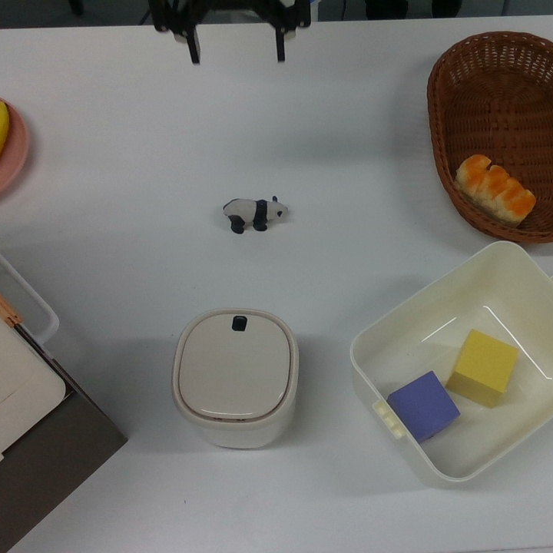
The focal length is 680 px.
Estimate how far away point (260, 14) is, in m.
0.61
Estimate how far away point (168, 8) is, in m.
0.63
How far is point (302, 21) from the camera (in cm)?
62.9
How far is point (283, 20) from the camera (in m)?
0.63
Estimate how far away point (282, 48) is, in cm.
66.5
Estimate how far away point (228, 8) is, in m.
0.61
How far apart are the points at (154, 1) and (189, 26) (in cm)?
3.9
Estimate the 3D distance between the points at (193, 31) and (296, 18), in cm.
10.2
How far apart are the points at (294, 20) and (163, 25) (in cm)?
12.0
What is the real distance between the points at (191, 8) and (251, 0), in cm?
5.6
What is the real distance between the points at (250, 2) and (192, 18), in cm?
5.6
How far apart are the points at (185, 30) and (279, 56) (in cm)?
9.3
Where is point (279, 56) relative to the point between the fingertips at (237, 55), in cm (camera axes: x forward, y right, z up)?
-1.1, 4.3, -0.4
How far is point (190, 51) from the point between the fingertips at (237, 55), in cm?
4.8
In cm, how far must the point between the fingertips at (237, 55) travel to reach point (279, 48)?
4.8
